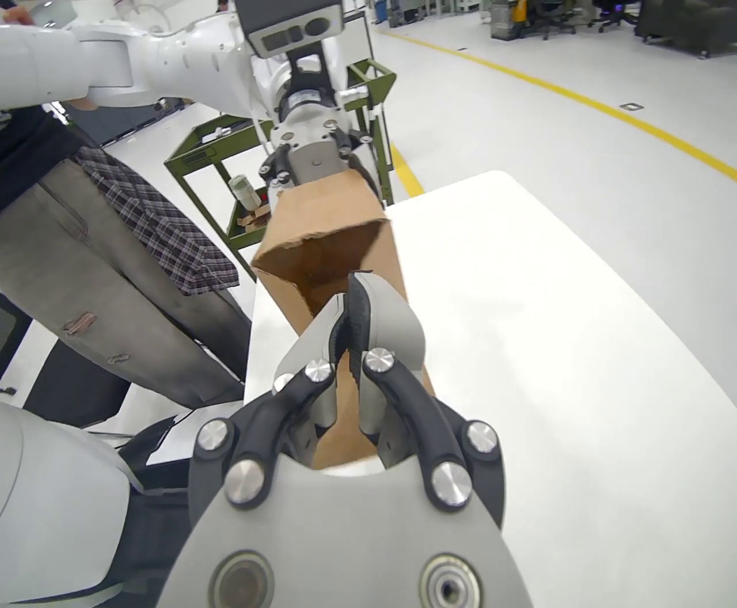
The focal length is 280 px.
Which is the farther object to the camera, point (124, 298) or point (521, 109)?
point (521, 109)

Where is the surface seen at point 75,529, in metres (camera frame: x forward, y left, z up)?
(0.282, 0.334, -0.279)

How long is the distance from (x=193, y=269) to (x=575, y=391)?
768 millimetres

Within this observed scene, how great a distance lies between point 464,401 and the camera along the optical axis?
13.40 inches

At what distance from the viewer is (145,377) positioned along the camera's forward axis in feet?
2.117

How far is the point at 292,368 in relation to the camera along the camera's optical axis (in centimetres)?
9.0

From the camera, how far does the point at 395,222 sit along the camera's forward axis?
579 millimetres

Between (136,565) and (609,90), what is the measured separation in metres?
3.003

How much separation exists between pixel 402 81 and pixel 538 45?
4.254ft

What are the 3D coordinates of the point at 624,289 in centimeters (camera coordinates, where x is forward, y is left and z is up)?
(35.5, -36.8, 0.6)

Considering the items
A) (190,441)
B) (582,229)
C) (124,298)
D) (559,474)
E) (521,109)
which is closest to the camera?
(559,474)

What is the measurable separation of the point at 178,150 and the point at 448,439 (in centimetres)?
109.8

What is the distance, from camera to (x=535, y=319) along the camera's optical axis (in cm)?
37.2

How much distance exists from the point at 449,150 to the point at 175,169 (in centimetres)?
150.0

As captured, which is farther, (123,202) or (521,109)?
(521,109)

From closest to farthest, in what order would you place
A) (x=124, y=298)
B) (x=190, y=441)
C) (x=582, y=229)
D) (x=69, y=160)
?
(x=69, y=160) < (x=124, y=298) < (x=190, y=441) < (x=582, y=229)

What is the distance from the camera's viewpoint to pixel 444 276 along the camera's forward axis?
0.462m

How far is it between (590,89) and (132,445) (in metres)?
2.953

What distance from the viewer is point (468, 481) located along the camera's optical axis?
5.5 centimetres

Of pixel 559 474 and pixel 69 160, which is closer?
pixel 559 474

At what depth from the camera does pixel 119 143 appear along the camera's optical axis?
4077 mm

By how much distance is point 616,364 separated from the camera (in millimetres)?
308

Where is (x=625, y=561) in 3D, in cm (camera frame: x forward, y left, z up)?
(20.9, -24.3, -24.3)
